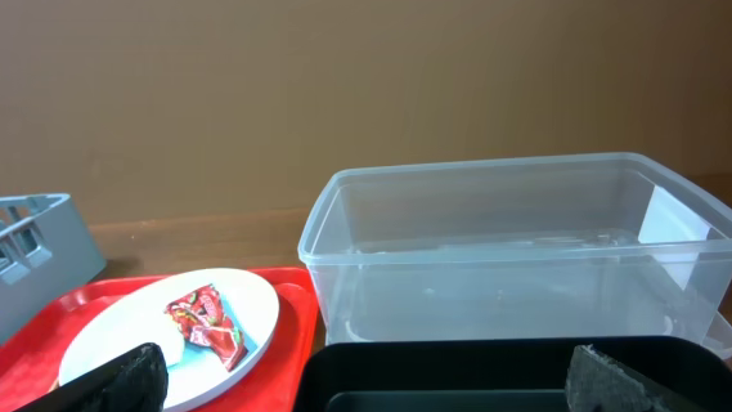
- How far off is the surface at 722,49 from whoever took this picture? Reply in plain English.
- 50.9 centimeters or so.
- How far off is the surface at 454,86 from whoever took this picture? Reply in plain English.
- 55.4 centimeters or so.
- How far off is the surface at 585,27 from whoever took this picture? Reply in plain English.
- 51.2 centimeters or so.
- How far off is the surface at 259,142 from whoever took this picture? Reply in plain English.
- 60.4 centimeters or so.
- How far off is the surface at 84,390 from whoever took this picture? Reply in plain English.
- 6.9 centimeters or so.
